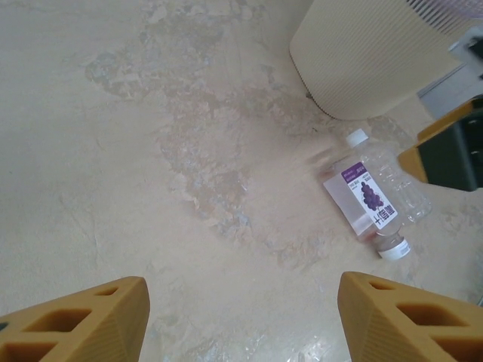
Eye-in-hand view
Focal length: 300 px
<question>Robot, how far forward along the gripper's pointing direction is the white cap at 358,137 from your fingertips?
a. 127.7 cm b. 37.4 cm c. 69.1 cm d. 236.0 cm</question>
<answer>b</answer>
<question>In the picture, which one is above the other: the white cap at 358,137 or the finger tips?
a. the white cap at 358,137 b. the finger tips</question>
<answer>a</answer>
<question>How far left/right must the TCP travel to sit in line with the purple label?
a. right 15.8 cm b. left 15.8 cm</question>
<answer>a</answer>
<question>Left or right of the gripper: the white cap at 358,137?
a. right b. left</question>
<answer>a</answer>
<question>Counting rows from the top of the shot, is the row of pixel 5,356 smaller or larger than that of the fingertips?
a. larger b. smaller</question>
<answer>a</answer>
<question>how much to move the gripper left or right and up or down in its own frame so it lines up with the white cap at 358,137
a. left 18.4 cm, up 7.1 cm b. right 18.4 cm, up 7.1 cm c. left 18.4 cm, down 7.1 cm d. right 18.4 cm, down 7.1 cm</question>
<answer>d</answer>
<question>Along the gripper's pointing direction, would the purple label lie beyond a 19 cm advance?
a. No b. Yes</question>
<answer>b</answer>
